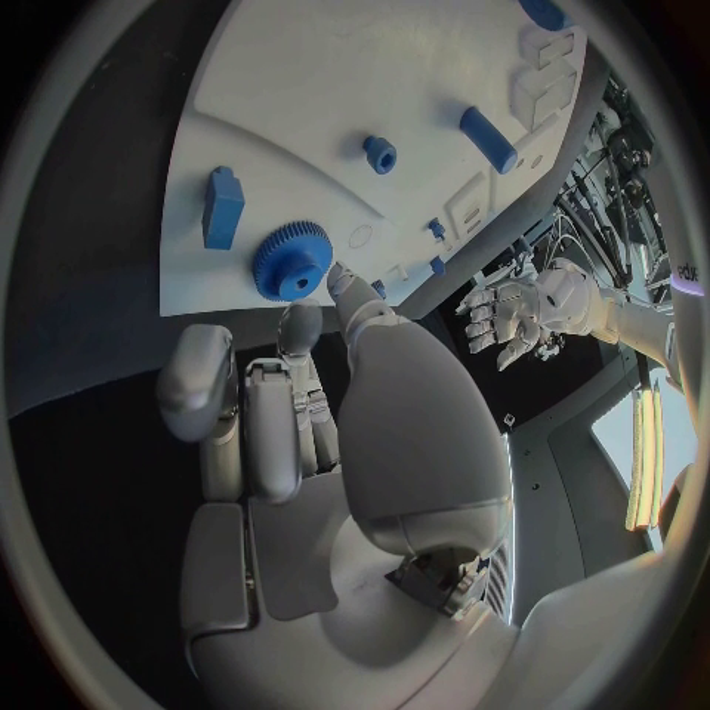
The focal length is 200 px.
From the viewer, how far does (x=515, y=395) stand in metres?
2.206

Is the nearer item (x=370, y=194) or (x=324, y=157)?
(x=324, y=157)

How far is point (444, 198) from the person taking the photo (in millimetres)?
168

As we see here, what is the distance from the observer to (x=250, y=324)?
18.3cm

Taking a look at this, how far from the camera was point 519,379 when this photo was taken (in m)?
2.163

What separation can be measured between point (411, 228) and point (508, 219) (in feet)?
1.009

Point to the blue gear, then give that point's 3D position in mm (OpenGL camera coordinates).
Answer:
(290, 262), at (-38, 48, -121)

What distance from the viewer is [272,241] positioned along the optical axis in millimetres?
111

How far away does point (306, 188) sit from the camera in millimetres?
99

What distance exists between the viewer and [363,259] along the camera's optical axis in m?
0.195

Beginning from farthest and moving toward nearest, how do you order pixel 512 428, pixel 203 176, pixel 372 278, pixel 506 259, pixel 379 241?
1. pixel 512 428
2. pixel 506 259
3. pixel 372 278
4. pixel 379 241
5. pixel 203 176

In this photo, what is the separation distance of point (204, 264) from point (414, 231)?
7.82 inches

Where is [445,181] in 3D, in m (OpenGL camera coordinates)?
(0.089, 0.129, -0.145)

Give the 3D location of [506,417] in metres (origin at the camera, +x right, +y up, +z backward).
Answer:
(2.251, -0.731, -2.276)

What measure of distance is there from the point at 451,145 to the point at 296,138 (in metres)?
0.110

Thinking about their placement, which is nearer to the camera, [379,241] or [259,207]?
[259,207]

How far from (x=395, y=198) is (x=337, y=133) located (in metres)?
0.071

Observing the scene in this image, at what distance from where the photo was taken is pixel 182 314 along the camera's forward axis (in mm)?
115
